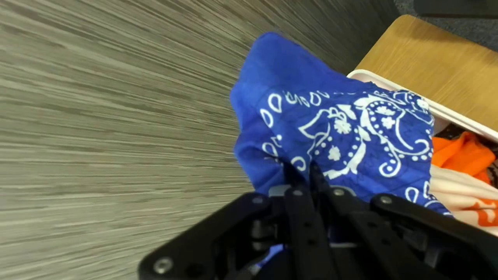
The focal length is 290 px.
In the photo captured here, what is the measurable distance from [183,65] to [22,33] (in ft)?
0.721

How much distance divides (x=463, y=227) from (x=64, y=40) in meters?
0.443

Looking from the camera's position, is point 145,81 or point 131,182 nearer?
point 145,81

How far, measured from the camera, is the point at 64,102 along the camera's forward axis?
1.319 ft

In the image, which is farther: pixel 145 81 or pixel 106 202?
pixel 106 202

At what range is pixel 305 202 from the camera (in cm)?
11.8

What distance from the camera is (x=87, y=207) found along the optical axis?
1.674ft

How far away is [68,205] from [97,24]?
0.993 ft

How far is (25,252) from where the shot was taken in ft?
1.562

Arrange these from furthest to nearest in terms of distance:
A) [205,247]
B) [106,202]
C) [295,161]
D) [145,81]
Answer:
[106,202] → [145,81] → [295,161] → [205,247]

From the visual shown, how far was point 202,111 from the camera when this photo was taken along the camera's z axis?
575 millimetres

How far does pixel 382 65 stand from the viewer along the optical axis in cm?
59.1

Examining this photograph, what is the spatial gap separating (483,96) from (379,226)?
52.3cm

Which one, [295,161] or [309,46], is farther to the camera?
[309,46]

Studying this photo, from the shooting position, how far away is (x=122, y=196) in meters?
0.549

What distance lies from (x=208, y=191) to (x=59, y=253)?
32.4cm

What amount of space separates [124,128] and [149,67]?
4.41 inches

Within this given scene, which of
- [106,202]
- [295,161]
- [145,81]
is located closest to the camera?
[295,161]

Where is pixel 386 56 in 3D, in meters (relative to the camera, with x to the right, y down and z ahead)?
(0.280, -0.175, 0.588)

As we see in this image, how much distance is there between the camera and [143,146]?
52.3 cm

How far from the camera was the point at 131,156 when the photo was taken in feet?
1.700

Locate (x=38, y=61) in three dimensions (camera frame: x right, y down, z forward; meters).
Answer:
(-0.268, -0.101, 0.363)

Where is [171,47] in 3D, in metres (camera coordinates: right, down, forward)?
(-0.128, -0.153, 0.466)
